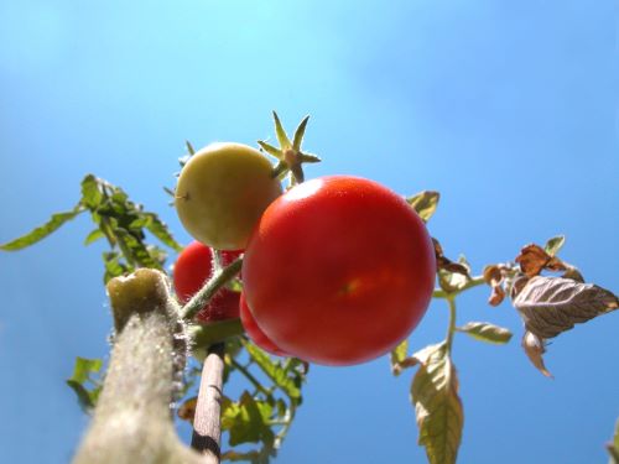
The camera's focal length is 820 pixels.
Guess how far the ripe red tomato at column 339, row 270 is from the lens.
7.8 in, roughly.
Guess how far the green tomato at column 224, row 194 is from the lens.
9.2 in, roughly.
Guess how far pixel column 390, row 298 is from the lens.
8.0 in, roughly.
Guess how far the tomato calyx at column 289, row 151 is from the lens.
9.6 in, roughly.
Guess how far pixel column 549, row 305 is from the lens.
9.1 in, roughly.
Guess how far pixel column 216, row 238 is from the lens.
9.4 in, roughly.
